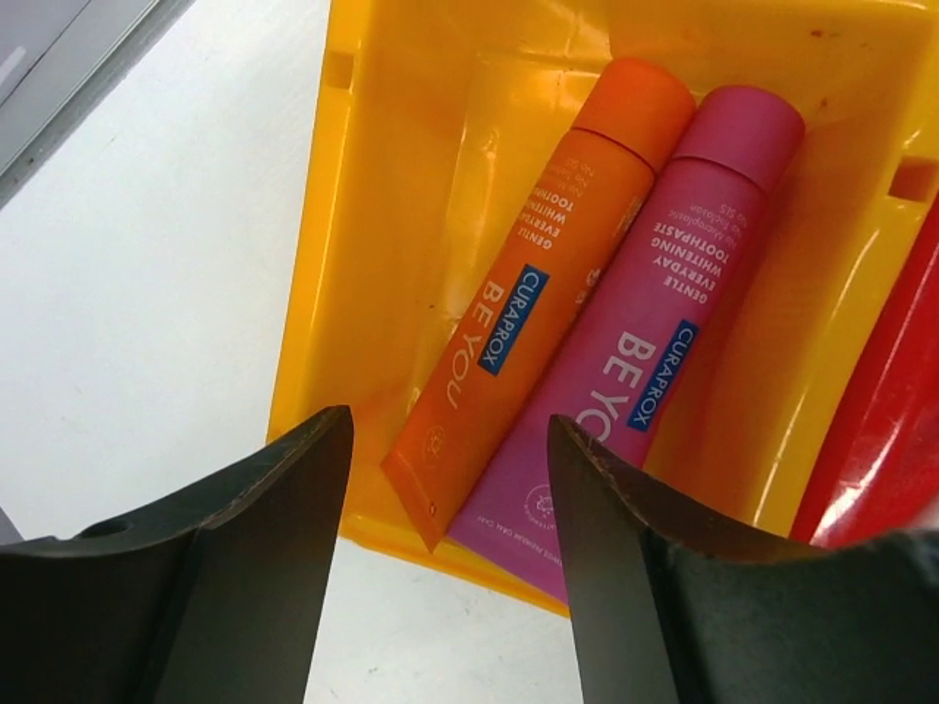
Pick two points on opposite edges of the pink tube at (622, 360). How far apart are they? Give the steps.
Physical size: about 15.0 cm
Endpoints: (505, 568), (773, 95)
Apparent size = sqrt((773 - 505)^2 + (568 - 95)^2) = 544 px
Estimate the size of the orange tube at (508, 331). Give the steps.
Physical size: about 15.0 cm
Endpoints: (406, 510), (660, 68)
Apparent size = sqrt((660 - 406)^2 + (510 - 68)^2) = 510 px
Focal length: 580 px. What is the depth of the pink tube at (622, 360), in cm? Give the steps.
Distance = focal length * physical size / apparent size = 580 * 15.0 / 544 = 16.0 cm
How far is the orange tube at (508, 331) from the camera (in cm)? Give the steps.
Distance = focal length * physical size / apparent size = 580 * 15.0 / 510 = 17.1 cm
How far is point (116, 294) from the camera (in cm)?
24.5
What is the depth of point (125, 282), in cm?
24.2
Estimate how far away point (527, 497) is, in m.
0.172
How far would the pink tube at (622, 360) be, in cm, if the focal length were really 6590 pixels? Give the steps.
Distance = focal length * physical size / apparent size = 6590 * 15.0 / 544 = 181.7 cm
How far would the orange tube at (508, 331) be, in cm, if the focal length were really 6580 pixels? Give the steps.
Distance = focal length * physical size / apparent size = 6580 * 15.0 / 510 = 193.5 cm
